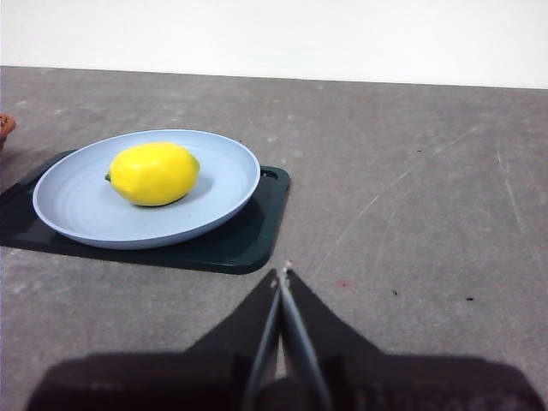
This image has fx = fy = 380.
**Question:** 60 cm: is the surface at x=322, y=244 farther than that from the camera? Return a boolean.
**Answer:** false

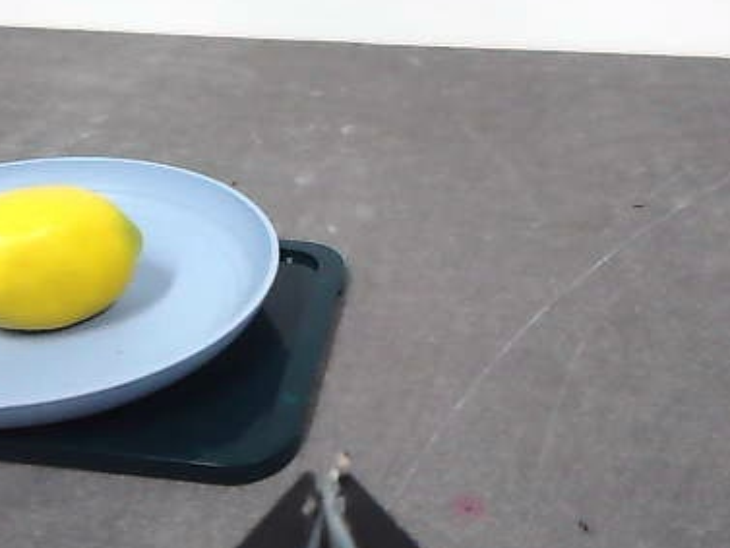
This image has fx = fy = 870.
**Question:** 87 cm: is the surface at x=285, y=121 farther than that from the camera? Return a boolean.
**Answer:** false

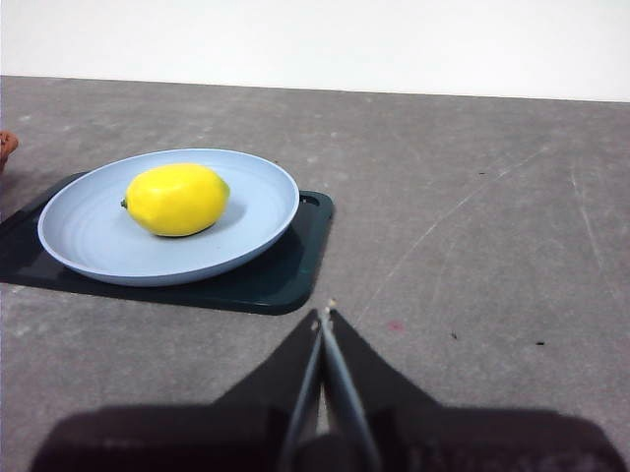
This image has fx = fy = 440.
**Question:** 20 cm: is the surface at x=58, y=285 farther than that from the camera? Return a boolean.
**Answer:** true

